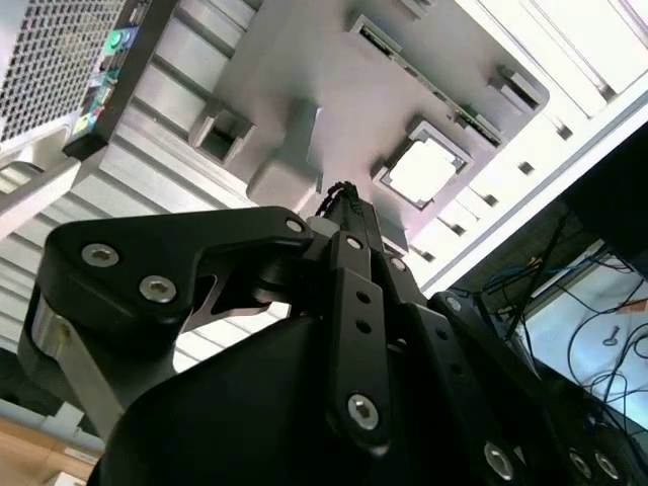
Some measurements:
Q: distance from camera to the spot at [303, 115]? Answer in a sentence.
A: The distance from the camera to the spot at [303, 115] is 11.5 inches.
Q: Guess how far the spot at [401, 30] is from the lens. Tell me briefly.
A: The depth of the spot at [401, 30] is 11.3 inches.
Q: Find the distance between the spot at [586, 269] and the camera. Tell me briefly.
A: The spot at [586, 269] sits 48.4 inches from the camera.
Q: What's the z-distance of the spot at [583, 248] from the camera? Answer in a sentence.
A: The spot at [583, 248] appears at a camera distance of 52.1 inches.
Q: How long would a straight line from the spot at [154, 321] to the spot at [401, 30] be? Answer in a sentence.
A: The spot at [401, 30] lies at a distance from the spot at [154, 321] of about 11.3 inches.
Q: What's the length of the vector from the spot at [586, 269] to the spot at [460, 100]? Answer in a sentence.
A: A straight line from the spot at [586, 269] to the spot at [460, 100] would be 46.3 inches long.
Q: How far is the spot at [272, 350] from me, looking through this camera? Answer in a sentence.
A: The image puts the spot at [272, 350] at a depth of 3.1 inches.
